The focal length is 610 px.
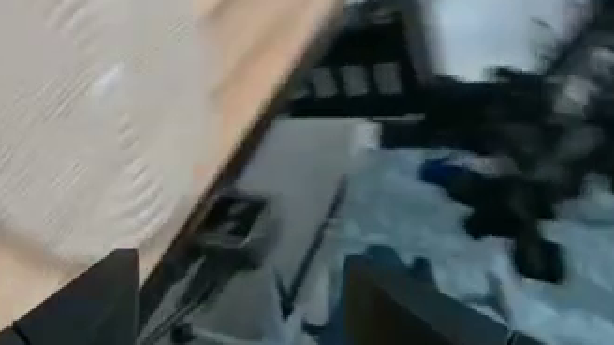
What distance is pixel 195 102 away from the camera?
432 millimetres

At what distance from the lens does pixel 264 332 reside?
1.70 meters

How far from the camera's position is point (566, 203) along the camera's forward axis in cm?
67.8

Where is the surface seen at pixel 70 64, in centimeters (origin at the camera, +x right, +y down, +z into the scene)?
(-13.1, -6.0, 31.9)

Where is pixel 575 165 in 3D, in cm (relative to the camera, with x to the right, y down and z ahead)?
(27.2, -0.6, 68.6)

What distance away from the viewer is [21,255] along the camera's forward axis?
0.30 meters

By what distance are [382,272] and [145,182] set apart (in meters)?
0.31

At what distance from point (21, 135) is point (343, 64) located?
60.9 cm

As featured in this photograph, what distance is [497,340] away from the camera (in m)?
0.08

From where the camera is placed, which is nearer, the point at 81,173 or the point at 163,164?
the point at 81,173

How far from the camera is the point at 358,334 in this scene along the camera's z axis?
0.10 meters

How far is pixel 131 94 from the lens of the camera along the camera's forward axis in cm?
36.7

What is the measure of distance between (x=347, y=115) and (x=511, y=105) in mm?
224

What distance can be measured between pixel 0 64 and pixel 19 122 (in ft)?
0.10

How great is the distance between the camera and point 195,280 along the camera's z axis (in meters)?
0.41

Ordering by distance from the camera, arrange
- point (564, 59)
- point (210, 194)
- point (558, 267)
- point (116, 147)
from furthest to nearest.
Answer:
1. point (564, 59)
2. point (558, 267)
3. point (210, 194)
4. point (116, 147)

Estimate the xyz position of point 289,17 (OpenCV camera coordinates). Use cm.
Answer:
(-1.9, -14.1, 56.0)

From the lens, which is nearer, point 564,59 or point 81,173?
point 81,173

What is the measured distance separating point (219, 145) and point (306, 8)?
0.19 metres

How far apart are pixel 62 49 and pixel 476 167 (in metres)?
0.51

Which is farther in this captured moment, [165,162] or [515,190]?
[515,190]

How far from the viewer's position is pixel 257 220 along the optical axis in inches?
17.55

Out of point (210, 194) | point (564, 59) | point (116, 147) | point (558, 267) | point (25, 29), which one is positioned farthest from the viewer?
point (564, 59)
